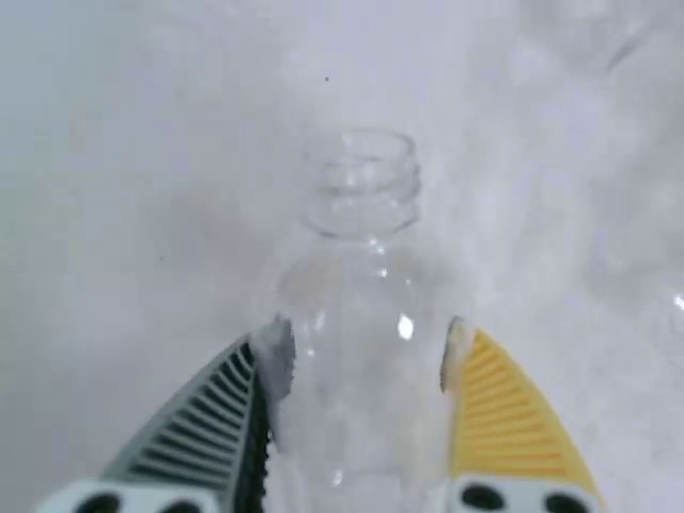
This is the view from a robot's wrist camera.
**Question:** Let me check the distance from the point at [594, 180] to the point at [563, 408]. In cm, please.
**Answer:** 6.5

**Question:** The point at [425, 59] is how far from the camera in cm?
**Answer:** 13.3

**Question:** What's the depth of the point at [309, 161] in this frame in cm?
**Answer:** 13.7

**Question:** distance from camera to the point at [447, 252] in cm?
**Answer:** 13.8

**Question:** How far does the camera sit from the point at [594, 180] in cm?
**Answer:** 13.2

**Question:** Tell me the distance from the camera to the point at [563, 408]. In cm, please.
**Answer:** 13.8

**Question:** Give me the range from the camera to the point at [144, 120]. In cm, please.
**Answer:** 13.9

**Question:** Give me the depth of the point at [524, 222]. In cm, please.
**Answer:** 13.4

